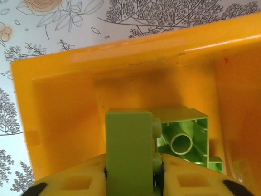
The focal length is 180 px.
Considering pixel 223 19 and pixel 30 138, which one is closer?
pixel 30 138

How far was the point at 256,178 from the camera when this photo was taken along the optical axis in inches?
4.12

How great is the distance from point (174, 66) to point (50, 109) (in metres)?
0.096

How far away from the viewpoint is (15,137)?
0.168m

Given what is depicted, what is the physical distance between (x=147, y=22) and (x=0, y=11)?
0.132 meters

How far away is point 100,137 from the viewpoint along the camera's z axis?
14.7 cm

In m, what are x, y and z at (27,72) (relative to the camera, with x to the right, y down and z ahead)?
(-0.044, -0.011, 0.075)

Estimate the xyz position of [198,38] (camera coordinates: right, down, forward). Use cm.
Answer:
(2.5, -2.2, 6.5)

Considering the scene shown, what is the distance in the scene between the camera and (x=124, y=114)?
2.78 inches

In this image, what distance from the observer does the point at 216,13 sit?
0.135 metres

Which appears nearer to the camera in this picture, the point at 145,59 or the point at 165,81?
the point at 145,59

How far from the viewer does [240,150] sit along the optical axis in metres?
0.120

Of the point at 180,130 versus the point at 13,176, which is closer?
the point at 180,130

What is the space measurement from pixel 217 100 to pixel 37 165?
129 millimetres

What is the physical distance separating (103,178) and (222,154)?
0.373 ft

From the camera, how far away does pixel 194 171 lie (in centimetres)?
7.0

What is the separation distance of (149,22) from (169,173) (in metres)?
0.116

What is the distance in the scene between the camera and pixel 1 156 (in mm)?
172

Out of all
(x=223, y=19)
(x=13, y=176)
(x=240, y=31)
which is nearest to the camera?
(x=240, y=31)

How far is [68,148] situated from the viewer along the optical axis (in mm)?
96

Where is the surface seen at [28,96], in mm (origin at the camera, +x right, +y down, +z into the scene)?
(-44, -1, 76)

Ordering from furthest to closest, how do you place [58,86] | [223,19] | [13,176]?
[13,176] → [223,19] → [58,86]

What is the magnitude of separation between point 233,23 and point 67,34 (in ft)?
0.426
